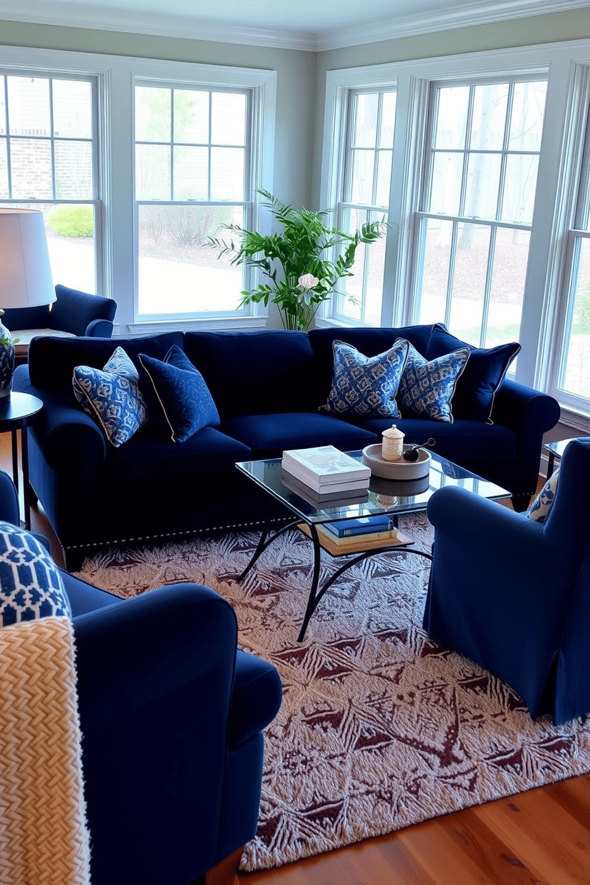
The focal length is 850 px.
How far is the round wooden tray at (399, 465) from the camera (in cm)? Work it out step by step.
Edges: (362, 458), (430, 466)
Physical size ≈ 26.8 cm
Size in the image = √((430 - 362)² + (466 - 458)²) = 68 px
Depth = focal length · physical size / size in the image = 850 · 26.8 / 68 = 335.0 cm
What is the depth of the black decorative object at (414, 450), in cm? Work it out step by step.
Edges: (402, 453), (435, 444)
Physical size ≈ 13.4 cm
Size in the image = √((435 - 402)² + (453 - 444)²) = 34 px
Depth = focal length · physical size / size in the image = 850 · 13.4 / 34 = 335.0 cm
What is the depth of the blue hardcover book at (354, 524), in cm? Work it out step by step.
Edges: (325, 528), (392, 521)
Physical size ≈ 25.5 cm
Size in the image = √((392 - 325)² + (528 - 521)²) = 67 px
Depth = focal length · physical size / size in the image = 850 · 25.5 / 67 = 323.5 cm
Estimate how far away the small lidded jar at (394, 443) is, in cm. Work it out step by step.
Edges: (394, 424), (390, 461)
Physical size ≈ 14.5 cm
Size in the image = √((394 - 390)² + (461 - 424)²) = 37 px
Depth = focal length · physical size / size in the image = 850 · 14.5 / 37 = 333.1 cm
